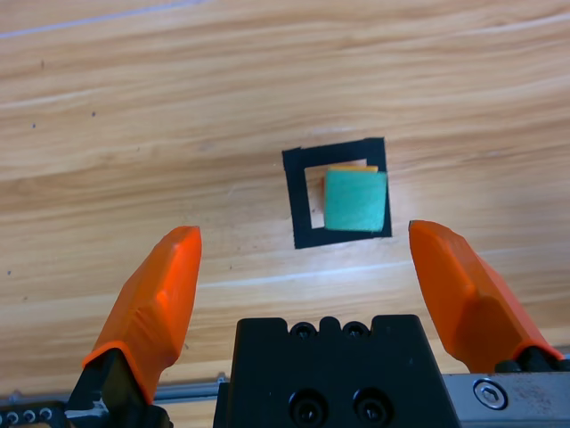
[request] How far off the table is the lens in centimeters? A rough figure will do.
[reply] ~36 cm
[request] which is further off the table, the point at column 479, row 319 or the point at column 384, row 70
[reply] the point at column 479, row 319
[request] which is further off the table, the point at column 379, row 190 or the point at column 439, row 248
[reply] the point at column 439, row 248
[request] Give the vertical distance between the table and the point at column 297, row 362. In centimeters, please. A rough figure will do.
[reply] ~29 cm
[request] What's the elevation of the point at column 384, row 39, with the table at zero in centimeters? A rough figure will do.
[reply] ~0 cm
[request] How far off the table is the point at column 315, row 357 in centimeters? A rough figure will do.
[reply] ~29 cm
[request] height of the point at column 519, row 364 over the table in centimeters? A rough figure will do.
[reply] ~28 cm
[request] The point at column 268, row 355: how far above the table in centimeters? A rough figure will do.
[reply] ~29 cm
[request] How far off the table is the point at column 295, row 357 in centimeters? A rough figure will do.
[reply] ~29 cm
